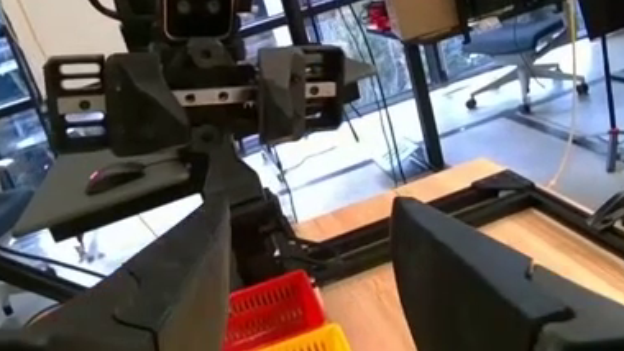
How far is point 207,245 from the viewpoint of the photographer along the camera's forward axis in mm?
83

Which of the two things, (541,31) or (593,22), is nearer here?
(593,22)

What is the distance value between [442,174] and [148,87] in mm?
670

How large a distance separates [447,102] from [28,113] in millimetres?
2792

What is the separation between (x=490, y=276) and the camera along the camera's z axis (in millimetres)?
74

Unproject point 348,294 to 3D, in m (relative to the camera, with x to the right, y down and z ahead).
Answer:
(0.043, 0.142, 0.663)

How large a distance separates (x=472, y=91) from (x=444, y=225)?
373.8cm

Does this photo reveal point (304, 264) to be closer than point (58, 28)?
Yes

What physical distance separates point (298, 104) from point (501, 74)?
11.882 ft

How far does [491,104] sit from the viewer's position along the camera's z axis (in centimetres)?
352.0

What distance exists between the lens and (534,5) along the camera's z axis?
2299 mm

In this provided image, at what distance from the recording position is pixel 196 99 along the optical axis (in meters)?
0.324

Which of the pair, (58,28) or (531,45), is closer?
(58,28)

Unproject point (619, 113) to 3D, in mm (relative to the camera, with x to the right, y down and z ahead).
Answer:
(1661, -341, 2985)

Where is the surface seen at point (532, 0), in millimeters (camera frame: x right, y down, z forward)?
(941, -752, 2288)

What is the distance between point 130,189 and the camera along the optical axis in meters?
1.031

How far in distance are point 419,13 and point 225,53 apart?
213.1 cm

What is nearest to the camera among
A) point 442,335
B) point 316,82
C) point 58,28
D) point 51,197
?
point 442,335

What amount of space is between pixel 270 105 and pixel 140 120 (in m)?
0.074

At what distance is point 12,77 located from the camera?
3210 mm

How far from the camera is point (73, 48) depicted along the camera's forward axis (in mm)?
2885

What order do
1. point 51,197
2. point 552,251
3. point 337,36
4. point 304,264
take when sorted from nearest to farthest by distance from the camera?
1. point 552,251
2. point 304,264
3. point 51,197
4. point 337,36

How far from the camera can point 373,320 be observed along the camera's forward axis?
23.99 inches
